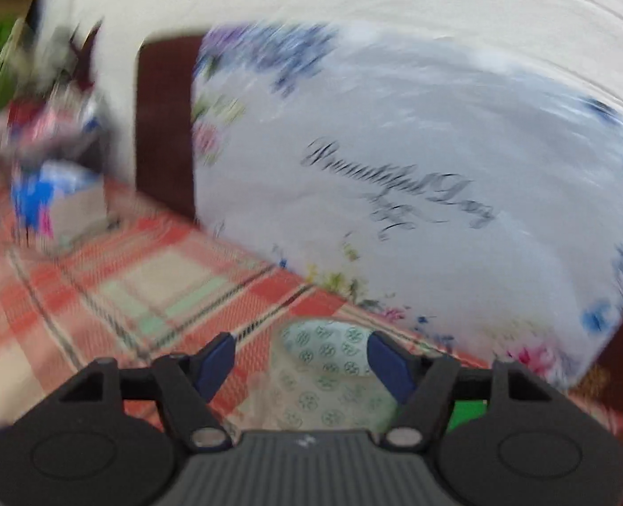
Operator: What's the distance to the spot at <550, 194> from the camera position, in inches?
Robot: 7.7
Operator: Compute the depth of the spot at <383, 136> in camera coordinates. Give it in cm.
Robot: 24.8
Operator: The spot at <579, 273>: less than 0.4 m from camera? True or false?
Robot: true
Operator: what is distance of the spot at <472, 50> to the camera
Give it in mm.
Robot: 191
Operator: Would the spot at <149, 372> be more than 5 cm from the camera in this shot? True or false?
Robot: true
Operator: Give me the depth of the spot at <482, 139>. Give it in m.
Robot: 0.210
